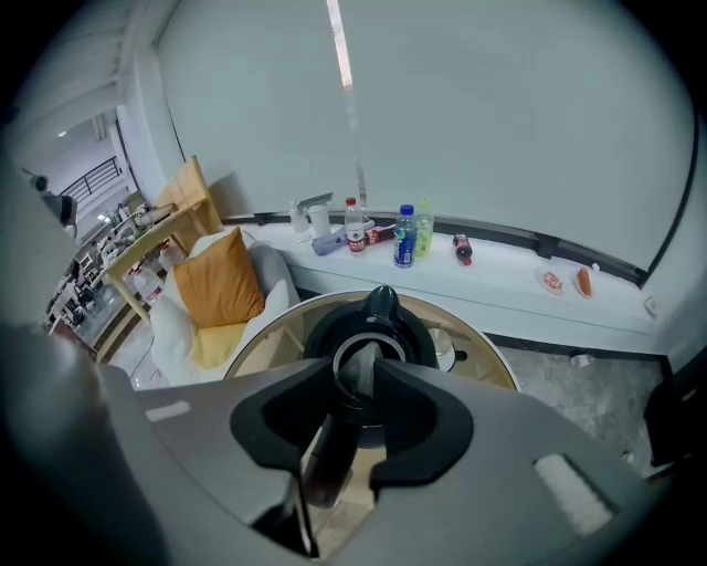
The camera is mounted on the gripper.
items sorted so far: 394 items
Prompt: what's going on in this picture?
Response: a gripper is over a round table with a dark, shiny object between its jaws, next to a cushioned chair and a long white ledge with bottles and other items on it.

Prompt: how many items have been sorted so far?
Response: 394 items have been sorted so far.

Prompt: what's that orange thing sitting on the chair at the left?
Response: it's an orange cushion.

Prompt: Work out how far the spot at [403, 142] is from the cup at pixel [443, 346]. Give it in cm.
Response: 63.5 cm.

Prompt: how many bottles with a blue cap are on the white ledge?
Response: there's one.

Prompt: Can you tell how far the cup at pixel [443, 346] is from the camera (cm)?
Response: 23.7 cm.

